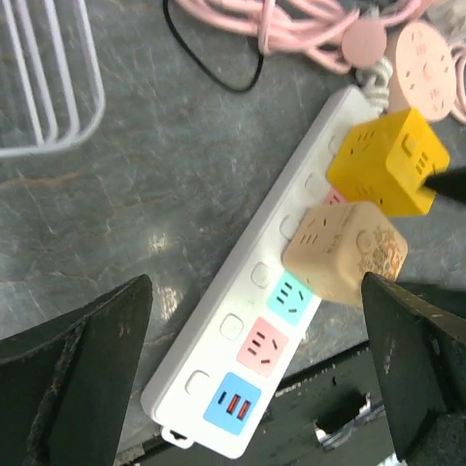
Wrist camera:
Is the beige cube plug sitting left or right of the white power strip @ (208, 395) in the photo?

right

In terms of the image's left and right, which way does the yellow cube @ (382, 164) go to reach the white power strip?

left

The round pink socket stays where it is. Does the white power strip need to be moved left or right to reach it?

right

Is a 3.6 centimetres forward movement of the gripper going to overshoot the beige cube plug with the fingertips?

no

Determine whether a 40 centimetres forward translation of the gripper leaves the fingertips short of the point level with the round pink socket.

no

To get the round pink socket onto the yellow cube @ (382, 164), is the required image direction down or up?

down

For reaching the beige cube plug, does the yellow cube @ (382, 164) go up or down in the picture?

down

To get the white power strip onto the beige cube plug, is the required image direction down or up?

up

